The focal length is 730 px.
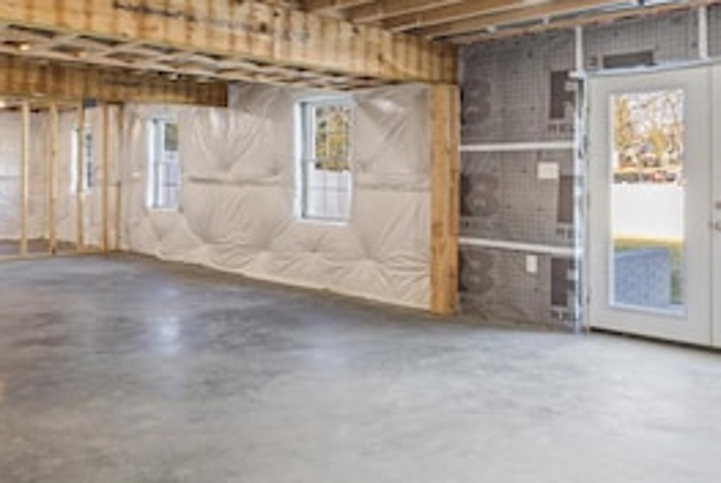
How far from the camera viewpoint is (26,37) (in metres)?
4.88

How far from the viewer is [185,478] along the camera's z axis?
2934 millimetres

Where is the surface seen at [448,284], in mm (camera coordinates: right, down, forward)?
(736, 337, 6189)

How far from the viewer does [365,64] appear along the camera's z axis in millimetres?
5283

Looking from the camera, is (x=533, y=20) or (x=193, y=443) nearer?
(x=193, y=443)

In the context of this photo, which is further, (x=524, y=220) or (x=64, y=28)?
(x=524, y=220)

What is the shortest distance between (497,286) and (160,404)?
3077 mm

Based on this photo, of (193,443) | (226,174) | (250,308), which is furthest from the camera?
(226,174)

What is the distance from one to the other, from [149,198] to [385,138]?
426 centimetres

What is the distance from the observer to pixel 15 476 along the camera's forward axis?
297cm

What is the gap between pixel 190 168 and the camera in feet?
28.9

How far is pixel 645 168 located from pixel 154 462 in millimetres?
3847

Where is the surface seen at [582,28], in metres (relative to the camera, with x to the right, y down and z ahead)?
(1.63, -1.57, 5.27)

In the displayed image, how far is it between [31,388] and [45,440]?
851mm

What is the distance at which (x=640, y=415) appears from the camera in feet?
12.1

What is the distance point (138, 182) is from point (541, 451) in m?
7.72

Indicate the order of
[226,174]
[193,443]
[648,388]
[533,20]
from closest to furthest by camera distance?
[193,443] < [648,388] < [533,20] < [226,174]

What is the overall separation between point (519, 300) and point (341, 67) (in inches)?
91.0

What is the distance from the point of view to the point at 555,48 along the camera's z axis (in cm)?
546

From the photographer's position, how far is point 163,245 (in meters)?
9.38

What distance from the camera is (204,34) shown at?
13.9 ft

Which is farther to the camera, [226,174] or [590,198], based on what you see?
[226,174]

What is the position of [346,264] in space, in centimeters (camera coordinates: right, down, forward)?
(-13, 20, 710)
